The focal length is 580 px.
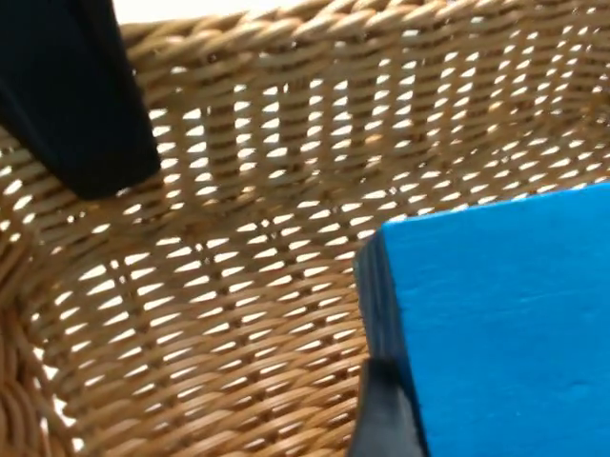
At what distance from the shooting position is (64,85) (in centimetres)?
13.0

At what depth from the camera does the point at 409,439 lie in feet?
0.27

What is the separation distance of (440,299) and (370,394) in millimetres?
22

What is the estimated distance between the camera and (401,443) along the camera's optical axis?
8.2 cm

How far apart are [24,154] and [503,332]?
132mm

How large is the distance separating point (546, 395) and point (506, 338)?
1.2 centimetres

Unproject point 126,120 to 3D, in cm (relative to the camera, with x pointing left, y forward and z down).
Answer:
(4.4, 14.5, -3.1)

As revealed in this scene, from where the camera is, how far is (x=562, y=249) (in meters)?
0.11

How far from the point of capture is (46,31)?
0.403 feet

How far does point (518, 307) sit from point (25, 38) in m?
0.11

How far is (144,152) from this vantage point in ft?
0.51

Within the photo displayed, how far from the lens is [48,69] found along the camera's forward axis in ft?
0.41

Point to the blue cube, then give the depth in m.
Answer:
(496, 324), 0.105 m

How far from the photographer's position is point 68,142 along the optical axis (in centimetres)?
14.1

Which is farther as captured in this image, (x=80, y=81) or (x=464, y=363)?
(x=80, y=81)

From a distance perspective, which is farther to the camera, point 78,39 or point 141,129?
point 141,129

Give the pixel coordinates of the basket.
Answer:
(238, 191)

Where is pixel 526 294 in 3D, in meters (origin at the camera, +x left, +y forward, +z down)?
(-0.040, 0.106, 0.009)

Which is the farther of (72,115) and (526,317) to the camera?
(72,115)
